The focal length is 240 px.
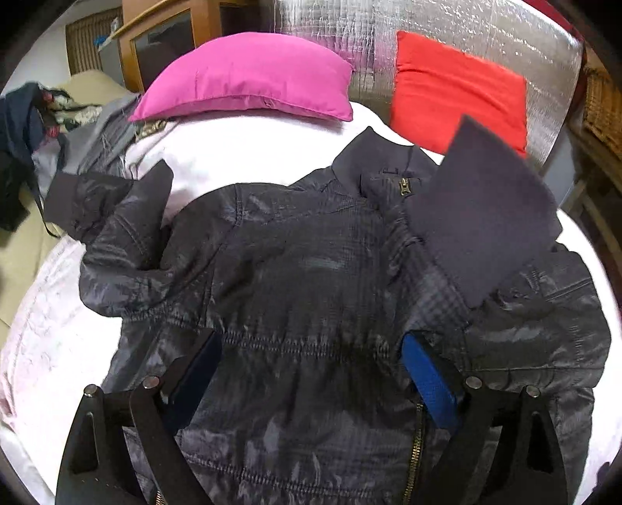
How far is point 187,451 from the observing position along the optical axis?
11.0 centimetres

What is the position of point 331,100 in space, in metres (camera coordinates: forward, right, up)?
(0.252, 0.026, 0.214)

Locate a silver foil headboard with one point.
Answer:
(350,35)

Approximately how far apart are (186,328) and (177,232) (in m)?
0.113

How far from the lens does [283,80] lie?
246 millimetres

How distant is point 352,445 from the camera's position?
11.8cm

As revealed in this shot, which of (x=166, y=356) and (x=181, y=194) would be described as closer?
(x=166, y=356)

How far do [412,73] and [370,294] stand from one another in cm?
58.3

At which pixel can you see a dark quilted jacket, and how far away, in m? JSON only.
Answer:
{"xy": [295, 272], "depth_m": 0.202}

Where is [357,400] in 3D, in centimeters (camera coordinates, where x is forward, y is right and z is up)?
(13.7, 3.1, -8.8)

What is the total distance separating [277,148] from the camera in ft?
1.026

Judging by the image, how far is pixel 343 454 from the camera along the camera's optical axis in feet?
0.377

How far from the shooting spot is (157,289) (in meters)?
0.162

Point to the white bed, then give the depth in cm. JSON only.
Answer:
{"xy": [241, 152], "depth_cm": 32.1}

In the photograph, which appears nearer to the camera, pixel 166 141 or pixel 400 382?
pixel 400 382

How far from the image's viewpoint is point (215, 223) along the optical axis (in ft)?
0.779

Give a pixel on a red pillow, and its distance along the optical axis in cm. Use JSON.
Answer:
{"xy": [459, 89], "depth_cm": 37.1}

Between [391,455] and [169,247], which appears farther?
[169,247]

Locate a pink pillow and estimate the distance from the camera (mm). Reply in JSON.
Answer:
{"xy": [248, 85], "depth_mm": 250}

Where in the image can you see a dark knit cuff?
(485, 209)

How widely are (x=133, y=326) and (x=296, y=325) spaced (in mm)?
134

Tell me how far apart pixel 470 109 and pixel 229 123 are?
0.533m

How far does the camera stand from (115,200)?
0.893 feet
